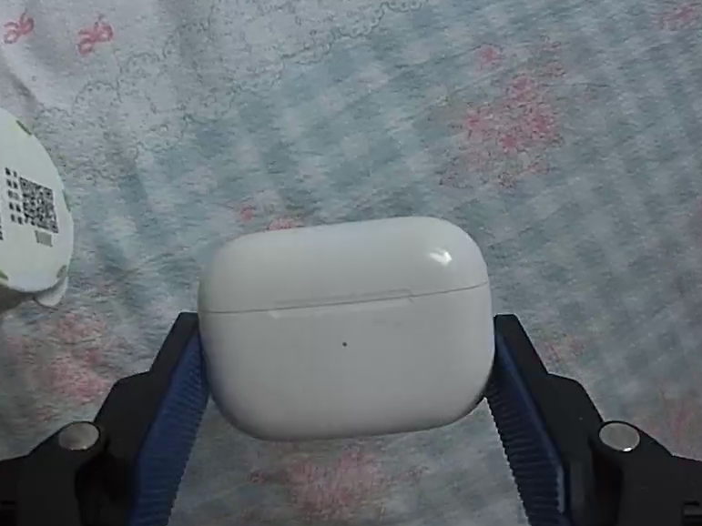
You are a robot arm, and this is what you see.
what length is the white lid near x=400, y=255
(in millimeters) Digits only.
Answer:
48
